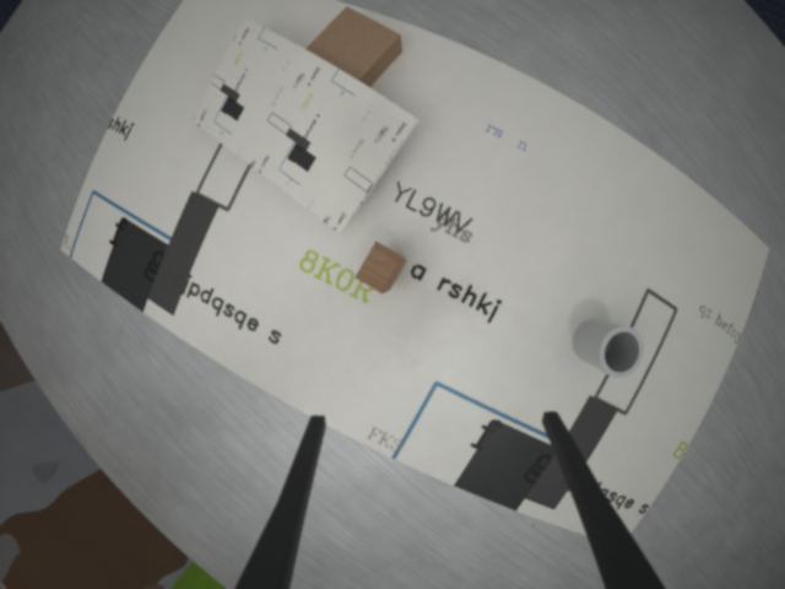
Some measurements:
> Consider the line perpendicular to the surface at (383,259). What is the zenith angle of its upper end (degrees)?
0
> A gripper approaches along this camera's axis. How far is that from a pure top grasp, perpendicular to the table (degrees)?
5
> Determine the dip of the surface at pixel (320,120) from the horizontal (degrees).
20
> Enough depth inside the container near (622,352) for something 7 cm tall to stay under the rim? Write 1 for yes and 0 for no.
0
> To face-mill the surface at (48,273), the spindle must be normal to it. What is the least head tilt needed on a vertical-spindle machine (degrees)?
0
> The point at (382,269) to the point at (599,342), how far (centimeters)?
14
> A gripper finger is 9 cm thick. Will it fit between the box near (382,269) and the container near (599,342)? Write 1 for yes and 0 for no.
1
